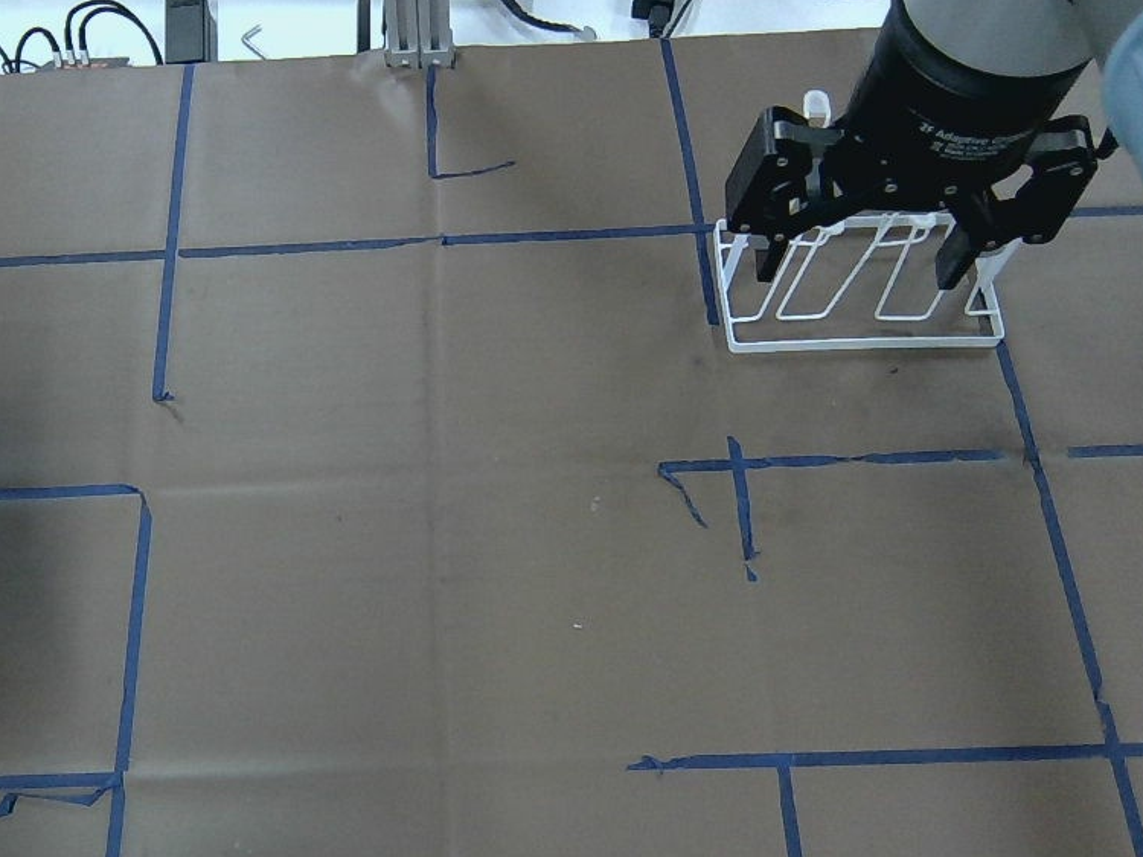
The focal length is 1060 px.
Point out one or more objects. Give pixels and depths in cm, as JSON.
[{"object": "aluminium frame post", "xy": [416, 31], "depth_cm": 102.9}, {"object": "white wire cup rack", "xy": [861, 284], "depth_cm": 93.5}]
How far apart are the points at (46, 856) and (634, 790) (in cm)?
43.0
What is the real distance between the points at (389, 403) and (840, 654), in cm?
41.2
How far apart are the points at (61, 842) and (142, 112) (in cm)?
70.3
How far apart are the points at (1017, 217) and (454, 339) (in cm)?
50.4
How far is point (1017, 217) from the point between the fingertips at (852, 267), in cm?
7.9
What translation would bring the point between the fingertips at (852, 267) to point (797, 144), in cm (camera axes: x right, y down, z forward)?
-6.0, -3.6, -8.8
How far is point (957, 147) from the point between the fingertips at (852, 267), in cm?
14.2
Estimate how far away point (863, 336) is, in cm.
90.9
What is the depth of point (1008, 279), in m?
0.931
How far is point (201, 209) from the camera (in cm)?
101.0
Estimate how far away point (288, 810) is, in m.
0.778
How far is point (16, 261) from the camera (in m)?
0.998
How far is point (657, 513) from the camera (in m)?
0.861
